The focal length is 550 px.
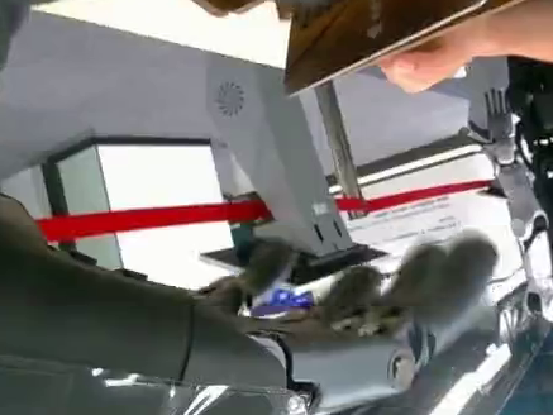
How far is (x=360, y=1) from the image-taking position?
127mm

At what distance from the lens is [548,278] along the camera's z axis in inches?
69.62

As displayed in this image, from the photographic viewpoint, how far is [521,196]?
1804mm

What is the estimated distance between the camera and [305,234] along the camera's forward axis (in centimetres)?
141.4

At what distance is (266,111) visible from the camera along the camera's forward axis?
56.53 inches

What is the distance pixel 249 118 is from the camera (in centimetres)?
146.0
